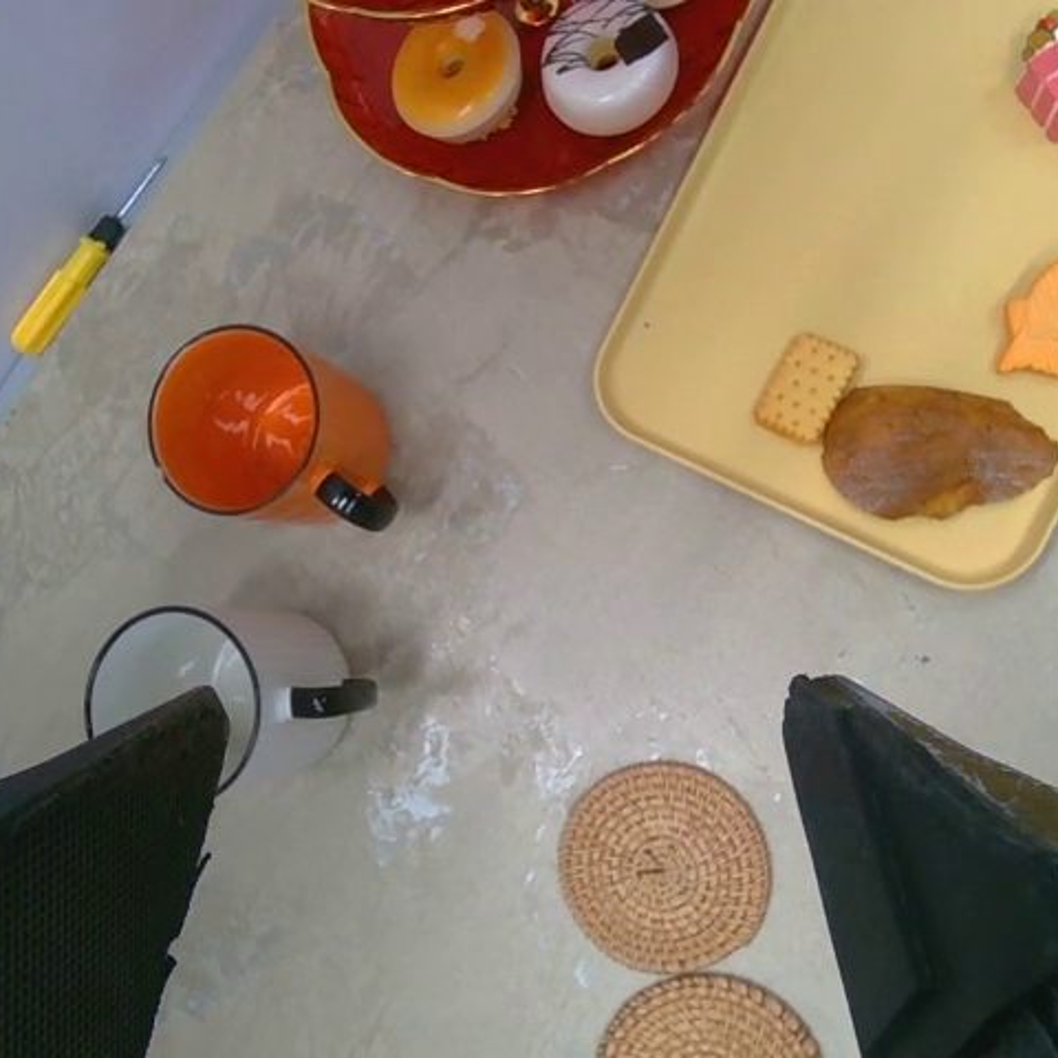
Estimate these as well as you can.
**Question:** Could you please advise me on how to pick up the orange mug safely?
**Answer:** Please grip it gently by its handle or around its body, keeping it steady so it doesn't tip or get knocked.

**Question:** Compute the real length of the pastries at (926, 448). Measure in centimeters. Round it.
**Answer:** 10 centimetres

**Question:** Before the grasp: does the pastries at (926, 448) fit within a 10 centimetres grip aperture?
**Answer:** yes

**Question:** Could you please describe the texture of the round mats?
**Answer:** They have a woven texture that runs in rings around the centre.

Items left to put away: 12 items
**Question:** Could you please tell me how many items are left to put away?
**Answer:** There are 12 items left to put away.

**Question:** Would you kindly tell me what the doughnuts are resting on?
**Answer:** The doughnuts are on a red dish with a gold-coloured rim.

